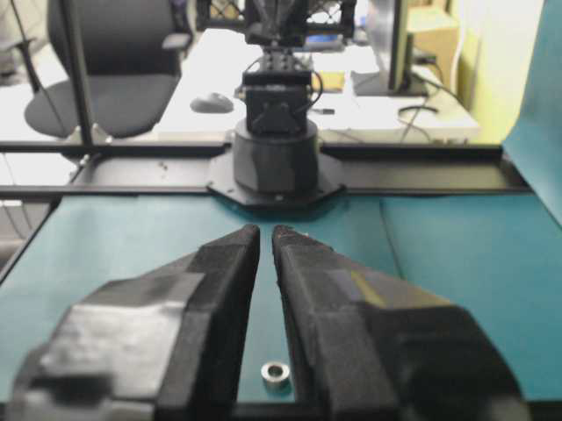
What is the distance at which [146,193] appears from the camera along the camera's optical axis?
0.756 m

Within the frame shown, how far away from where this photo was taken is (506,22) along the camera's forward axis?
1670 mm

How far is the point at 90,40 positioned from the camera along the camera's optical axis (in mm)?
1921

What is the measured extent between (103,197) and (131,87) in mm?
1267

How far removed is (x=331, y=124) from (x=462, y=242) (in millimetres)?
466

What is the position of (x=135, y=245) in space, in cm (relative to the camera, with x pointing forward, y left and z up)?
(65.3, 16.2, -3.0)

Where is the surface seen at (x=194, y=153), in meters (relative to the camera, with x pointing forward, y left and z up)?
(0.864, 0.126, 0.098)

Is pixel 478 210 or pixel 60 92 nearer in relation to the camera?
pixel 478 210

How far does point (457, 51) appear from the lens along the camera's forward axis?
1954mm

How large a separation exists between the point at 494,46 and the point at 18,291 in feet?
5.271

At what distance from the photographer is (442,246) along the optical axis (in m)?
0.641

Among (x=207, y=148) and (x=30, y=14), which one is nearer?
(x=207, y=148)

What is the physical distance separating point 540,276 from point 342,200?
0.246 meters

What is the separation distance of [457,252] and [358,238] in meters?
0.109

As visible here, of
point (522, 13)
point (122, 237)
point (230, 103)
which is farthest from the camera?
point (522, 13)

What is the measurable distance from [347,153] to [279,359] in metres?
0.423

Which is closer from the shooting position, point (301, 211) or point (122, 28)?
point (301, 211)

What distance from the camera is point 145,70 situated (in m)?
1.985

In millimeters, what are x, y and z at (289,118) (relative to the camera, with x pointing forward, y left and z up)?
(634, -13, 111)

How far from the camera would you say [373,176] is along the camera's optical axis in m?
0.786

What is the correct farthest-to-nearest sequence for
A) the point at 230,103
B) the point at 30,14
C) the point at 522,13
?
the point at 30,14 → the point at 522,13 → the point at 230,103

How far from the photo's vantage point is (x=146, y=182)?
2.586 feet

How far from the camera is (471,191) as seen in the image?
29.48 inches
